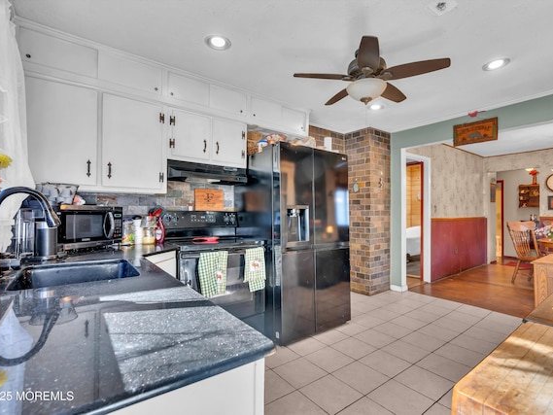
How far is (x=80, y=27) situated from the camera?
2024mm

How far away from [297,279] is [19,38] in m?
2.73

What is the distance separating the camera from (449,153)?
17.5ft

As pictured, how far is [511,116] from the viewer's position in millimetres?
3111

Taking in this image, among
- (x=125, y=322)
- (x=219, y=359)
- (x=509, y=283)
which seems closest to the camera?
(x=219, y=359)

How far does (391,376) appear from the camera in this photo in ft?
6.86

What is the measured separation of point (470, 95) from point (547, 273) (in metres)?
1.93

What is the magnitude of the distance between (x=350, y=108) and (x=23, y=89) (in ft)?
9.61

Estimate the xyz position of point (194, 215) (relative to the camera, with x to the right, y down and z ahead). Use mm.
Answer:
(-816, 78, 2911)

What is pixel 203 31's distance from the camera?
2048mm

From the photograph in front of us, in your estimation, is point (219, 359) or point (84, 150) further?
point (84, 150)

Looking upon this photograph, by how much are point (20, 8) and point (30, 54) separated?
273mm

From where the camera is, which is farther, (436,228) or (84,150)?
(436,228)

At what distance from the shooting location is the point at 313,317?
2813 mm

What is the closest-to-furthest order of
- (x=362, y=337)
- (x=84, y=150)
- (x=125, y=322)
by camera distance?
(x=125, y=322) < (x=84, y=150) < (x=362, y=337)

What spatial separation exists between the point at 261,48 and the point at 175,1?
27.0 inches

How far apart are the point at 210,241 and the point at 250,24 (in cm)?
181

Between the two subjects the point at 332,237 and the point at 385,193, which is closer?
the point at 332,237

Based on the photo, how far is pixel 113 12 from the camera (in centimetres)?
187

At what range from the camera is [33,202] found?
1801 mm

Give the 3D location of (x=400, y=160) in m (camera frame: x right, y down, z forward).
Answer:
(1.88, -0.70, 4.22)

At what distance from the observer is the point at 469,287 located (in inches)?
174

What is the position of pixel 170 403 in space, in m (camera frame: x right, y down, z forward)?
(-0.20, 0.37, 0.54)
